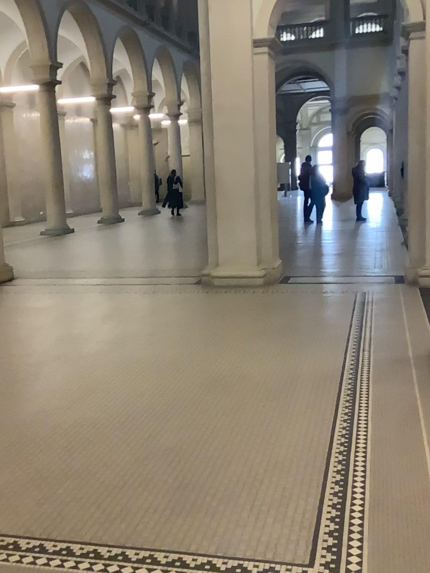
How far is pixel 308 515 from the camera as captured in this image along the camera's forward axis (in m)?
3.22

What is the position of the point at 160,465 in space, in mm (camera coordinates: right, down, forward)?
(-293, 953, 3805)

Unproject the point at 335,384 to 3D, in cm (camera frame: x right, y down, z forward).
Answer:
(83, 68, 500)

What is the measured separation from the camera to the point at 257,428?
4269 millimetres

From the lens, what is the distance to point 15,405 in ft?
15.7

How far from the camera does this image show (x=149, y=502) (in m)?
3.39

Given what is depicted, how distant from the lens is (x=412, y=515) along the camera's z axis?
3180 mm

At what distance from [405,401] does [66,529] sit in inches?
94.0

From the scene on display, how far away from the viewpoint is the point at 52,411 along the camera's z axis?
4.64 m

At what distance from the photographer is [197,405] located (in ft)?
15.4

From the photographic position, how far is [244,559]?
9.45ft

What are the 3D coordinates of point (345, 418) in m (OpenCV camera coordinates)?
(0.79, 0.80, 4.37)

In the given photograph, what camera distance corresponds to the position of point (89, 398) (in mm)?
4870
